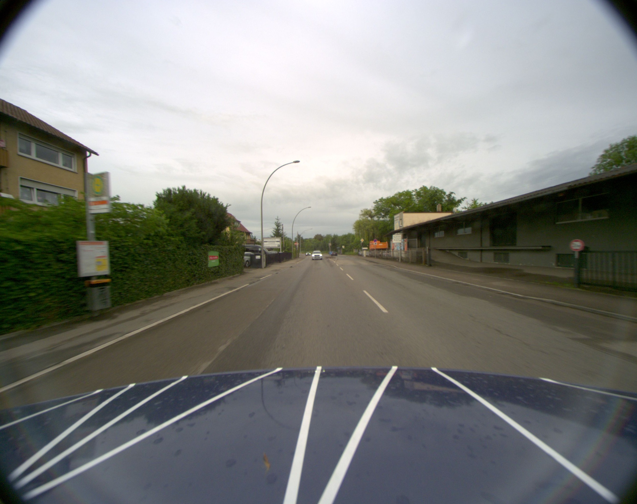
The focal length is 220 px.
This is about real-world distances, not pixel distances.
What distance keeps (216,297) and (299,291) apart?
322 cm

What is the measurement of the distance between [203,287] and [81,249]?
18.8ft

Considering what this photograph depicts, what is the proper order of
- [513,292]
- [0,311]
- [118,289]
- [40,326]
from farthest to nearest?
[513,292]
[118,289]
[40,326]
[0,311]

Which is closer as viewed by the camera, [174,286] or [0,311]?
[0,311]

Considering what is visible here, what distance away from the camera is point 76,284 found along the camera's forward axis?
5110mm

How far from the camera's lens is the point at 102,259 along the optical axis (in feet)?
18.1

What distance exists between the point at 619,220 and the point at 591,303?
7.82 m

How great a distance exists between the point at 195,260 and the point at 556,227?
20.3 meters

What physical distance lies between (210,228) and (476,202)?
41024 mm

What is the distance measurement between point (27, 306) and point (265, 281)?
29.7 feet

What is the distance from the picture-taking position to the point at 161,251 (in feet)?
26.1

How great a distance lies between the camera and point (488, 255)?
19142 millimetres

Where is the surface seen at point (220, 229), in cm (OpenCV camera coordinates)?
(-562, -140, 1268)

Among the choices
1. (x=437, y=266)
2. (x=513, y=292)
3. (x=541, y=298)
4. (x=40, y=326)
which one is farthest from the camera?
(x=437, y=266)

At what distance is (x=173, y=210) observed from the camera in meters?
10.4

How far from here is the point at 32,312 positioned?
4.53 metres

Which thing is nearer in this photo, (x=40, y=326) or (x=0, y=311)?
(x=0, y=311)

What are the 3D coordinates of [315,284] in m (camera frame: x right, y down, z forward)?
(-0.19, 1.48, 11.23)

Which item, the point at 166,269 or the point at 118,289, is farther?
the point at 166,269

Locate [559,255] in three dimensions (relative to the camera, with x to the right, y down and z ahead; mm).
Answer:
(14317, 38, 13372)

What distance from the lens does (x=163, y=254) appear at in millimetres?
8013

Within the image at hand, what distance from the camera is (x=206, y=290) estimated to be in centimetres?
989

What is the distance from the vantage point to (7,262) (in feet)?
13.5
